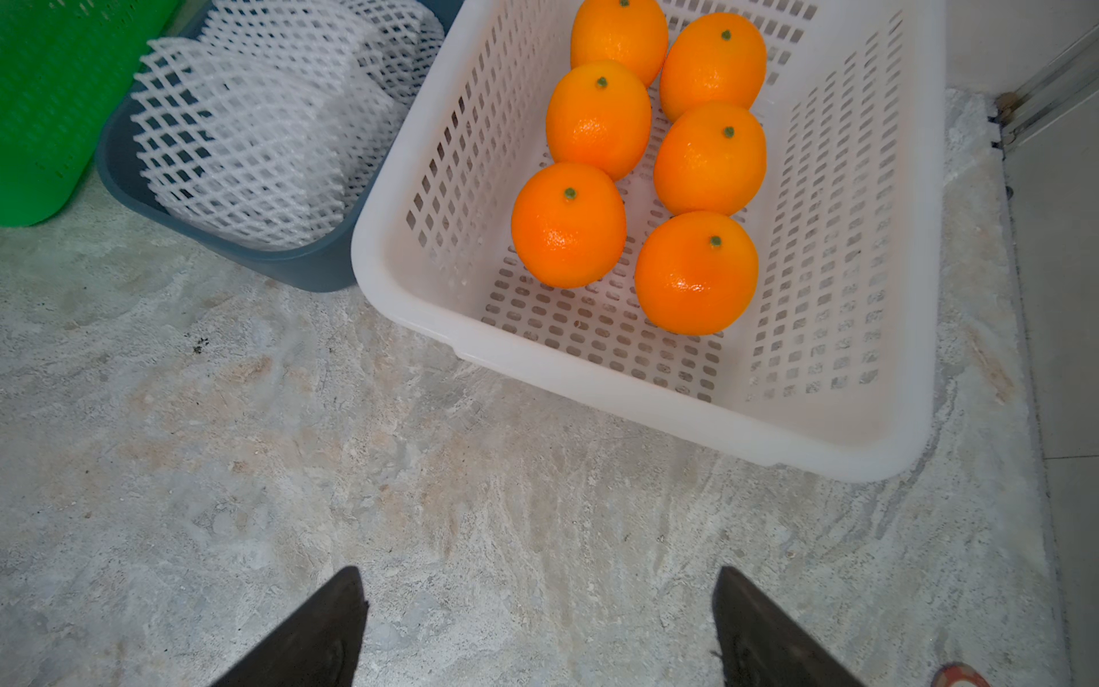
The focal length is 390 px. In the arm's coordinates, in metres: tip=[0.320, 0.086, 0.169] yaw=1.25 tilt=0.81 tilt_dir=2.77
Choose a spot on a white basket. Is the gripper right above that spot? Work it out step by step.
White basket: at (654, 403)
Spot straight below the gripper: (520, 539)
Offset right in the picture ≈ 0.054 m
Offset up in the picture ≈ 0.056 m
Picture right, in the arm's axes = (cos(yaw), sin(yaw)) = (cos(1.25), sin(1.25)) = (0.315, 0.949)
Picture up, in the arm's axes = (-sin(yaw), cos(yaw)) = (-0.949, 0.315)
Move = offset right * picture right + offset up * picture up = 0.054 * (0.315, 0.949) + 0.056 * (-0.949, 0.315) = (-0.036, 0.069) m
Goal = tip + move = (0.320, 0.086) + (-0.036, 0.069) = (0.284, 0.155) m
Length of the move = sqrt((-0.036)^2 + 0.069^2) = 0.078 m
Lined up (within 0.02 m)? 0.078 >= 0.02, so no
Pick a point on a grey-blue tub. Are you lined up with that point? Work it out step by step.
Grey-blue tub: at (309, 268)
Spot straight below the gripper: (520, 539)
Offset right in the picture ≈ -0.133 m
Offset up in the picture ≈ 0.144 m
Picture right, in the arm's axes = (cos(yaw), sin(yaw)) = (cos(1.25), sin(1.25)) = (0.315, 0.949)
Picture up, in the arm's axes = (-sin(yaw), cos(yaw)) = (-0.949, 0.315)
Move = offset right * picture right + offset up * picture up = -0.133 * (0.315, 0.949) + 0.144 * (-0.949, 0.315) = (-0.179, -0.081) m
Goal = tip + move = (0.320, 0.086) + (-0.179, -0.081) = (0.141, 0.005) m
Length of the move = sqrt((-0.179)^2 + (-0.081)^2) = 0.196 m
Lined up (within 0.02 m)? 0.196 >= 0.02, so no
